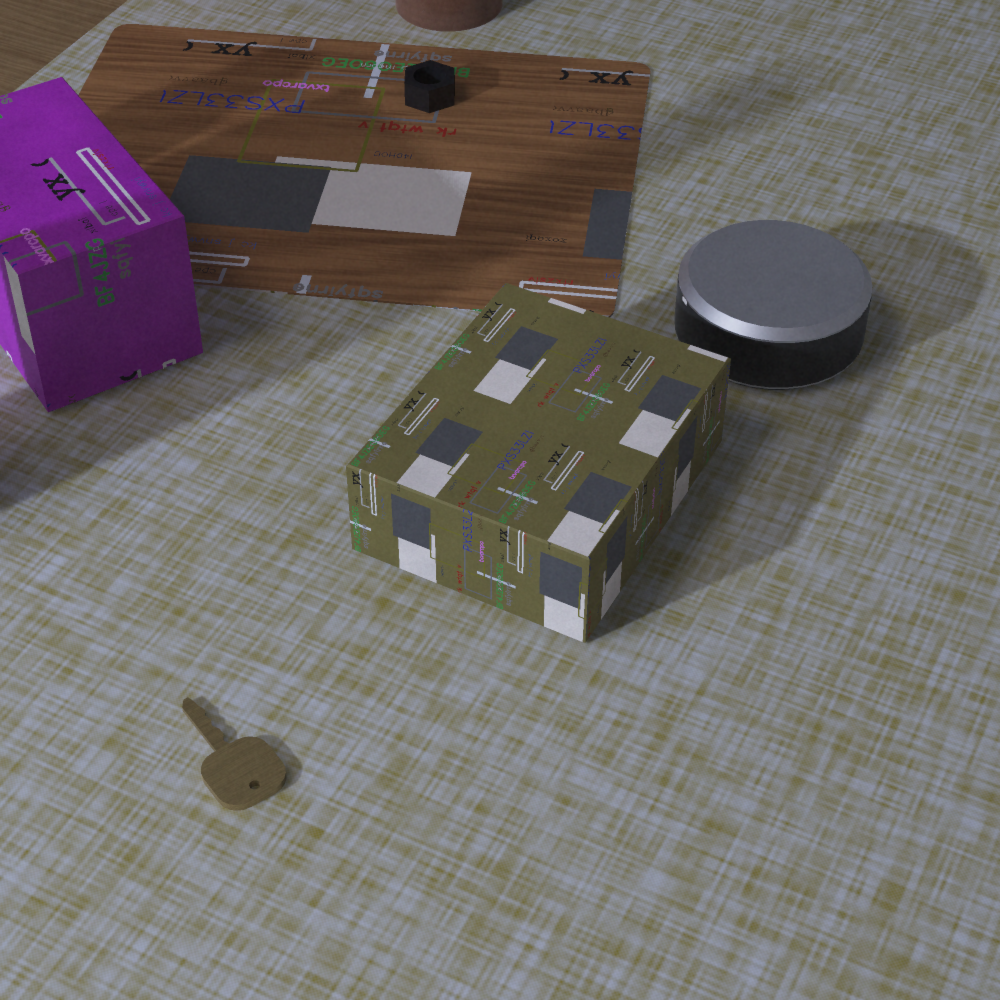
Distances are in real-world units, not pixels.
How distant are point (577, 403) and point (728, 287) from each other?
114 mm

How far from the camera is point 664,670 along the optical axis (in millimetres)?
719

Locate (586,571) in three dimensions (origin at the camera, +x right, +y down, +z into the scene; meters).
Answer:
(0.032, 0.026, 0.700)

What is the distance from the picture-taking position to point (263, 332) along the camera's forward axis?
2.822 feet

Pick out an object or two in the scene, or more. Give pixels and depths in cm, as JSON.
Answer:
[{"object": "nut", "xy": [429, 86], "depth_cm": 97.8}]

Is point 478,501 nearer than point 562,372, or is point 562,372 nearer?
point 478,501

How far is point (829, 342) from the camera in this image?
0.81 m

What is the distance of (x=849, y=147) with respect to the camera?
3.169ft

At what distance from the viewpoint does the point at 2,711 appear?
2.309 ft

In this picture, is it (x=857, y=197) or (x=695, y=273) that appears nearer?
(x=695, y=273)

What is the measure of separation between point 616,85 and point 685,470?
1.021 ft

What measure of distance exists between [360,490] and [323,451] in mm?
74

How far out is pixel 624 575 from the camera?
74.4 cm

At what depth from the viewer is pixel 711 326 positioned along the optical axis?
819 millimetres

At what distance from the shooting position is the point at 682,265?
0.84 m

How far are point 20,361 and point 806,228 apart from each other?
1.160 feet

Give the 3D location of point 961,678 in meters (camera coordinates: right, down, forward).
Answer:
(0.174, 0.067, 0.716)

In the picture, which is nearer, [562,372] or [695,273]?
[562,372]
